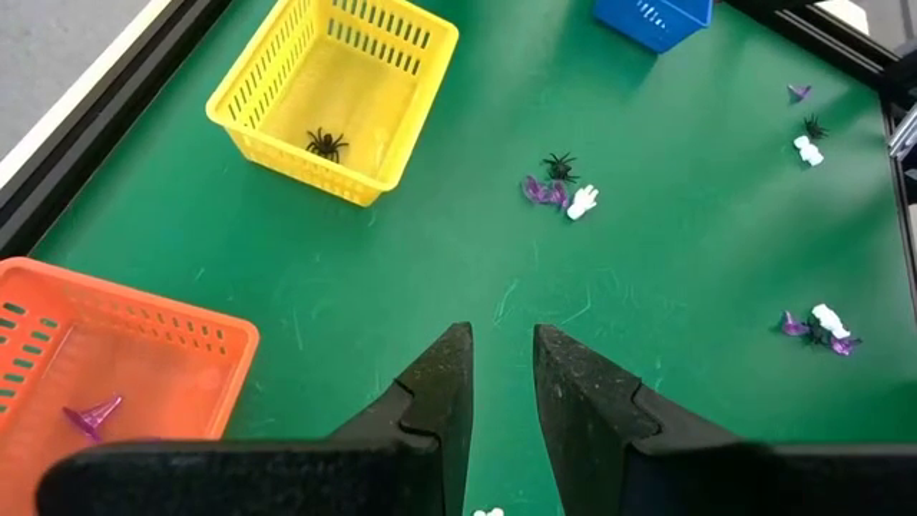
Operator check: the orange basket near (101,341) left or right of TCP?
Hmm, left.
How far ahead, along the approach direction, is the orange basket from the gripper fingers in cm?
12.0 cm from the fingertips.
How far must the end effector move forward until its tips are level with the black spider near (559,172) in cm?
The black spider near (559,172) is 30.0 cm ahead.
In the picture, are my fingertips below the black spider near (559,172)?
Yes.
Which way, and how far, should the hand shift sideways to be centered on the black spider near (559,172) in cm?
Best guess: 7.1 cm to the right.
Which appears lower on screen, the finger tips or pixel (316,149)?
The finger tips are lower in the frame.
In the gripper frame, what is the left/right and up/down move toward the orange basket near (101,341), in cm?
The gripper should go 20.5 cm to the left and 6.9 cm down.
